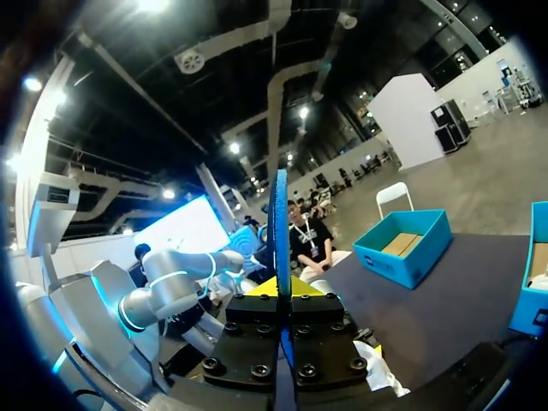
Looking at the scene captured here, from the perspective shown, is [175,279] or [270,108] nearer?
[175,279]

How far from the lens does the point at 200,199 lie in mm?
1874

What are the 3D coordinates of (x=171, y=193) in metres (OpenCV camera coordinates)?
(-4.612, -0.671, 6.222)

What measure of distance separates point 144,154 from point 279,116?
5.229 m

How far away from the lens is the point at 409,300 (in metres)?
0.430

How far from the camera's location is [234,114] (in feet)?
18.058

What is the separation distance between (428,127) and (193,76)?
6.842m

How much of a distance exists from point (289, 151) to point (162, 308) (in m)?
8.193

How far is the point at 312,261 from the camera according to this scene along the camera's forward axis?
1760 mm

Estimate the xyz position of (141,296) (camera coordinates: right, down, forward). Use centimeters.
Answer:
(-39.3, 23.5, 33.1)

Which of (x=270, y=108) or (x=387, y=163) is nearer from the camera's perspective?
(x=270, y=108)

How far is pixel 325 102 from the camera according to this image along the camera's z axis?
22.501 feet

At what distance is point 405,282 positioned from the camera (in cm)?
49.1

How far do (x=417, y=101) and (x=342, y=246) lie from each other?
15.350 feet

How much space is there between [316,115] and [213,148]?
4.754m

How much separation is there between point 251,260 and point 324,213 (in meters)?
3.869

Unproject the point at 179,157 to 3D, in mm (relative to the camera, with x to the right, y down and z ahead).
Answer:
(-3938, -1945, 5636)

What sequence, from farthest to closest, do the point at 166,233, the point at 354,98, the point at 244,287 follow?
the point at 354,98 → the point at 166,233 → the point at 244,287

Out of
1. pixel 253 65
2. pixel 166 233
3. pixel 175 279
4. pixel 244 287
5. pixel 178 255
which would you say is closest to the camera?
pixel 175 279

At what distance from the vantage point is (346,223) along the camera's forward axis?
439.1cm

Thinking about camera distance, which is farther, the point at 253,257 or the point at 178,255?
the point at 253,257

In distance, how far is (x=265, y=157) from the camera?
7.823m

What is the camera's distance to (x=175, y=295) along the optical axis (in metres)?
0.352
